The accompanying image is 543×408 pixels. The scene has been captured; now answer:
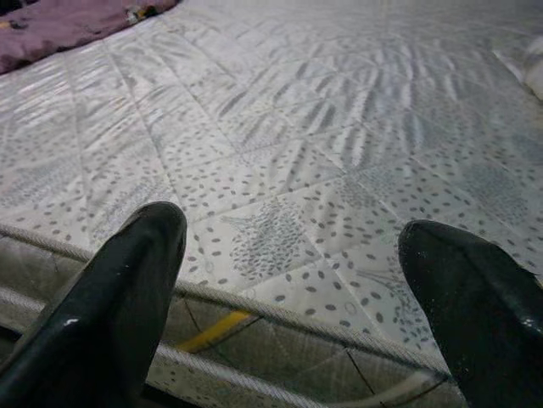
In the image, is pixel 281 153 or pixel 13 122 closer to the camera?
pixel 281 153

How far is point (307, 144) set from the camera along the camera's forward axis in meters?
0.47

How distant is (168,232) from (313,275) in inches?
8.98

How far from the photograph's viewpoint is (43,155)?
1.511 ft

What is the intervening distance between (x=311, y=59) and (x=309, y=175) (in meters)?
0.41

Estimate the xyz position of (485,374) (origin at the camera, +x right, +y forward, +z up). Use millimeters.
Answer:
(41, 66, -33)

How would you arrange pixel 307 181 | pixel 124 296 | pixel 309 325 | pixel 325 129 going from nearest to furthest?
pixel 124 296, pixel 309 325, pixel 307 181, pixel 325 129

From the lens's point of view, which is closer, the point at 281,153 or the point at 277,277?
the point at 277,277

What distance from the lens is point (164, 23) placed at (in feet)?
3.23

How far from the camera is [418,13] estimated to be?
3.309 feet

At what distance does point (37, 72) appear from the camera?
705mm

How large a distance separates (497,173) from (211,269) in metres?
0.35

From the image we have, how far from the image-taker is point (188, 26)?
94.2 centimetres

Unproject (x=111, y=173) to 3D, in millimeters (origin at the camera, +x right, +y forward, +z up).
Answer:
(-200, 422, 35)

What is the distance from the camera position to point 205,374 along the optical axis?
1.051 ft

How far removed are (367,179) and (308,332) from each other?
0.21 meters

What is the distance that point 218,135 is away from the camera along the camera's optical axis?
0.49 m

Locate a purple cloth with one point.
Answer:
(59, 25)
